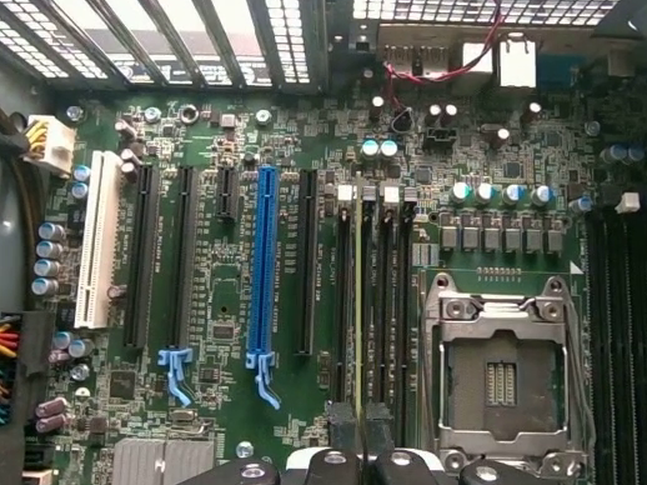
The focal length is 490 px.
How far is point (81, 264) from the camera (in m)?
0.23
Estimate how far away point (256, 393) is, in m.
0.24
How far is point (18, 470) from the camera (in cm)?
20.7
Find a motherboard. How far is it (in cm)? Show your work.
Location: (272, 263)
Endpoints: (54, 311), (590, 293)
Span in pixels = √((590 − 54)² + (311 − 293)²) = 536 px
True span ≈ 26.5 cm
Distance from the camera = focal length × true span ÷ span in pixels = 490 × 26.5 ÷ 536 = 24.2 cm
